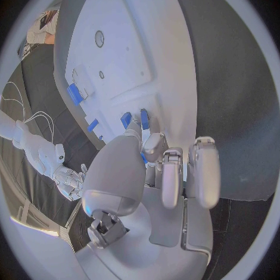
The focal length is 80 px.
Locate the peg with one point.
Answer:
(144,118)

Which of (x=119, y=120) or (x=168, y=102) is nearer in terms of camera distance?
(x=168, y=102)

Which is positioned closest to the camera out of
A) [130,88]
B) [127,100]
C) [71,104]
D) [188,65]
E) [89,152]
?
[188,65]

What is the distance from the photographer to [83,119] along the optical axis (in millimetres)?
387

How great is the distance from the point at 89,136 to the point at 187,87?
0.683 m

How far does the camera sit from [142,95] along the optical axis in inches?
4.50

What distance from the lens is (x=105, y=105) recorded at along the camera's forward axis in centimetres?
18.5

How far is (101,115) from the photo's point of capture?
0.218m

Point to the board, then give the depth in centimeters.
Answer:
(164,68), 7.7 centimeters

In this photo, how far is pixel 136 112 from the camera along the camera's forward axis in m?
0.135

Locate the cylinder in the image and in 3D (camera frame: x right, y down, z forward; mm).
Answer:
(73, 93), at (-218, -122, 195)

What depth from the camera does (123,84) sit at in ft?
0.363

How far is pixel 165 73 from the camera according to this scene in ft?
0.264

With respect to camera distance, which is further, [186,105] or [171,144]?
[171,144]

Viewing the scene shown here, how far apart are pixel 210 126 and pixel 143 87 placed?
4.25 inches

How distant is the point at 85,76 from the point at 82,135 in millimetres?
1161

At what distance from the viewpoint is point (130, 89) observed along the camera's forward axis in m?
0.119

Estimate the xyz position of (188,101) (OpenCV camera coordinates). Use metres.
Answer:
(0.061, -0.039, 0.085)

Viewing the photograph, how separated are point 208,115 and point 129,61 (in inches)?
4.69

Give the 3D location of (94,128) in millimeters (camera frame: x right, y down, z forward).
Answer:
(-184, -36, 298)
